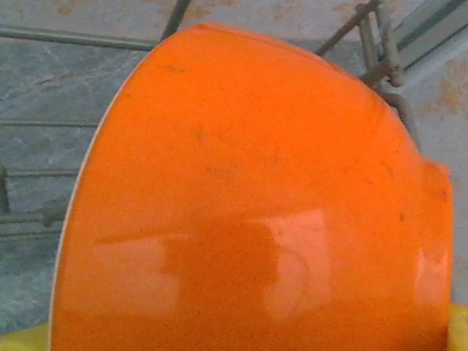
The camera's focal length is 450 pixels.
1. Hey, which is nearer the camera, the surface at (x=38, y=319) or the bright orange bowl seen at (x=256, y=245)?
The bright orange bowl seen at (x=256, y=245).
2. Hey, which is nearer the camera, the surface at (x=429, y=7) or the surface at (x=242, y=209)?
The surface at (x=242, y=209).
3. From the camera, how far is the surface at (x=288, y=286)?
About 6.9 centimetres.
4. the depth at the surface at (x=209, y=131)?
About 7.5 centimetres.
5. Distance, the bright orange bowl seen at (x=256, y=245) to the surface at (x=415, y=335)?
About 3.1 centimetres.
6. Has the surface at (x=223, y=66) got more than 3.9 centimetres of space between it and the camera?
Yep.
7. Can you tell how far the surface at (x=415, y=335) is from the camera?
About 7.4 centimetres.
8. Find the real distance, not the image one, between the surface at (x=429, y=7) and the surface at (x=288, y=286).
About 34.7 centimetres.
